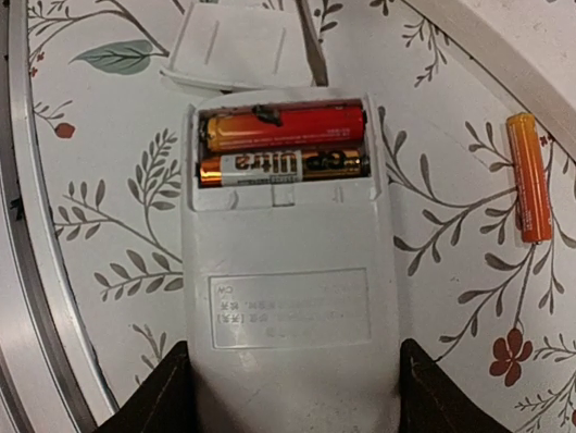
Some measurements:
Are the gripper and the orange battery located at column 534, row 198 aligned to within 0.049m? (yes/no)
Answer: no
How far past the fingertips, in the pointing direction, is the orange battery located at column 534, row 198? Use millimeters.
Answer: 25mm
